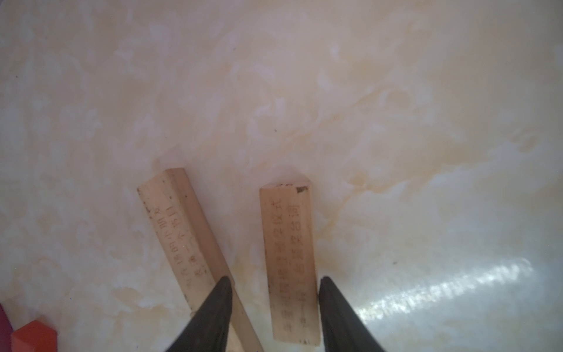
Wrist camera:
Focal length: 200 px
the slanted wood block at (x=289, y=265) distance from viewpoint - 8.8 cm
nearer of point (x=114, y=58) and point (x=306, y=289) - Point (x=306, y=289)
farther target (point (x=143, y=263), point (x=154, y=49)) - Point (x=143, y=263)
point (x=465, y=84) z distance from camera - 8.1 cm
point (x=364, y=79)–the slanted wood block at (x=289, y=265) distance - 8.6 cm
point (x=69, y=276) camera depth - 15.6 cm
